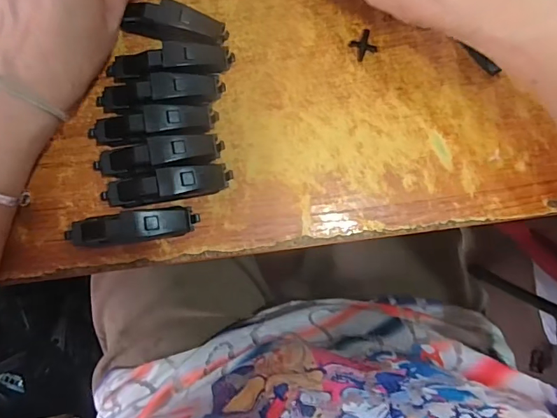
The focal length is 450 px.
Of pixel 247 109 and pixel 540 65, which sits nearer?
pixel 540 65

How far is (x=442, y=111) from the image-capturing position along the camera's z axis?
0.323m

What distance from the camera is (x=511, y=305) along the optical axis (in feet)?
3.214

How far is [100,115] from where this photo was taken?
11.23 inches

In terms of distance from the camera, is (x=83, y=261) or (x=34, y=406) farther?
(x=34, y=406)

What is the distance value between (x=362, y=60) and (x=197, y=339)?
273mm

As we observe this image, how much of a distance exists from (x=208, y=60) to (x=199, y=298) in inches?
8.68

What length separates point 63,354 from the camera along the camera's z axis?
0.750 metres

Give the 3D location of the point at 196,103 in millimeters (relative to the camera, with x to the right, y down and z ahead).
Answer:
(-54, -69, 282)

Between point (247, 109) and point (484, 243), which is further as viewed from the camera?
point (484, 243)

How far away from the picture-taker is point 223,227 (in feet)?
0.959

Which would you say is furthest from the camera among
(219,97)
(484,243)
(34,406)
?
(484,243)

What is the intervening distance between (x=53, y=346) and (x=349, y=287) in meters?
0.550

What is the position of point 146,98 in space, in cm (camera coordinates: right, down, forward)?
(-8.4, -7.0, 27.0)

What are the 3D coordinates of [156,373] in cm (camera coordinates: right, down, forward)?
(-11.0, 14.3, 39.7)

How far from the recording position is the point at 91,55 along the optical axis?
0.783 ft

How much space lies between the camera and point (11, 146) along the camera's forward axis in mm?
220

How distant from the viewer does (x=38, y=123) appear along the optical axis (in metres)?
0.228

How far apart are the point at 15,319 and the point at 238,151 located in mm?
646

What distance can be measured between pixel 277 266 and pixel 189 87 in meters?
0.322

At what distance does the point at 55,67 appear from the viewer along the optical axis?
8.80 inches

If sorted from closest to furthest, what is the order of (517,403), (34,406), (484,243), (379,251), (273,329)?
(517,403), (273,329), (379,251), (34,406), (484,243)

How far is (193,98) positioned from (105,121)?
0.194 feet
